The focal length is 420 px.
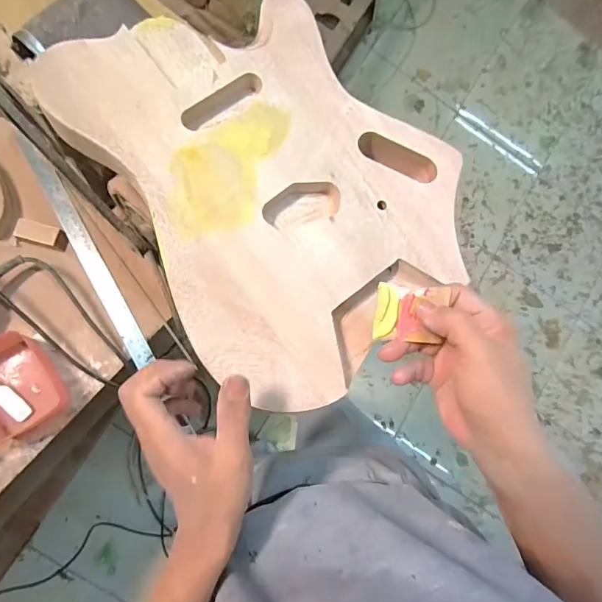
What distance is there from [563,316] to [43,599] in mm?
1869

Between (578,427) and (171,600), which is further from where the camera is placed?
(578,427)

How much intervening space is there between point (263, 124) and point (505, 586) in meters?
0.384

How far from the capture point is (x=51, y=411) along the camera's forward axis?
572 millimetres

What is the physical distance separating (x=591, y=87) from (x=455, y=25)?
1.857 ft

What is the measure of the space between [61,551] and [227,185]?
125.4cm

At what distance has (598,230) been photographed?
161.9 centimetres

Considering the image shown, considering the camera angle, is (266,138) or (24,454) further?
(24,454)

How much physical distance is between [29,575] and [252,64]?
4.527 ft

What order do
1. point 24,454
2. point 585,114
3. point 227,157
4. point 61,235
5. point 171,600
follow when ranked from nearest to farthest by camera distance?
1. point 171,600
2. point 227,157
3. point 24,454
4. point 61,235
5. point 585,114

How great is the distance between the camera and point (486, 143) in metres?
1.577

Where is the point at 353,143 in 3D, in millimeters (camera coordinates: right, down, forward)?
(46, -141, 400)

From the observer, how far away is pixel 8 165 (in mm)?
637

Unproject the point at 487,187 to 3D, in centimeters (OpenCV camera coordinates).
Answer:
(65.8, -39.8, 157.6)

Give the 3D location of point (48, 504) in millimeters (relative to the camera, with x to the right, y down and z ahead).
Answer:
(-725, 585, 1141)

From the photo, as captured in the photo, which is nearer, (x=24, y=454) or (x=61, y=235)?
(x=24, y=454)

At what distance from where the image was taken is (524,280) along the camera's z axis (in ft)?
5.083

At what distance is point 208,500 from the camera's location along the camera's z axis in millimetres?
293

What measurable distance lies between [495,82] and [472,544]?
178.7 centimetres

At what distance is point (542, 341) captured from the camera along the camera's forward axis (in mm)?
1562

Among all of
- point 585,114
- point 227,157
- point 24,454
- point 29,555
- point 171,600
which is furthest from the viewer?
point 585,114

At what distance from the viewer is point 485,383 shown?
0.962ft

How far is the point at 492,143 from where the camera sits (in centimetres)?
160.6
